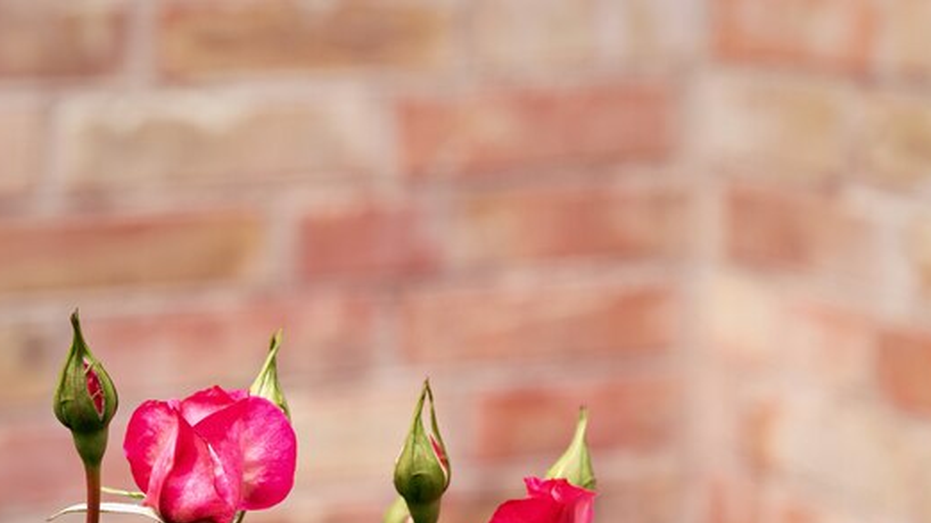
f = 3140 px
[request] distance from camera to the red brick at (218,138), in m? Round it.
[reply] Somewhere near 1.87 meters.
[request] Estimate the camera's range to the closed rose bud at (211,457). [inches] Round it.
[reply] Roughly 31 inches from the viewpoint.
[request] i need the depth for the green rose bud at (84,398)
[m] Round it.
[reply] Estimated at 0.80 meters.
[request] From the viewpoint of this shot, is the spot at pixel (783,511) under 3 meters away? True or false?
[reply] true
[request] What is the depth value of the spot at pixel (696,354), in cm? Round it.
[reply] Around 210 centimeters.
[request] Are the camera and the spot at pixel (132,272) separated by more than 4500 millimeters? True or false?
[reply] false
